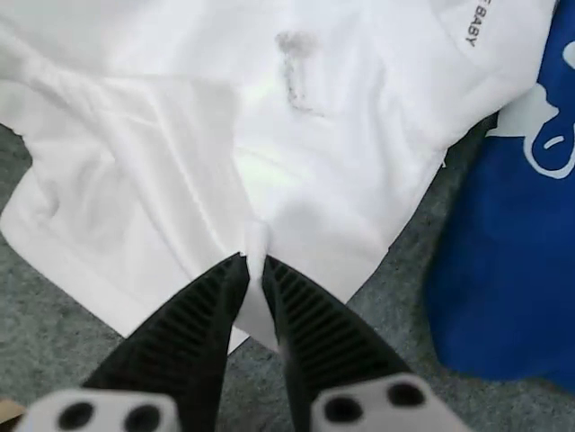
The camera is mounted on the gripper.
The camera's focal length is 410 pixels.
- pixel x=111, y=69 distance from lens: 6 inches
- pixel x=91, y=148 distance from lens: 6 inches
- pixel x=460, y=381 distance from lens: 8 inches
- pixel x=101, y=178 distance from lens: 6 inches
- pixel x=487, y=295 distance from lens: 7 inches
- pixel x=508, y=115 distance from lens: 6 inches
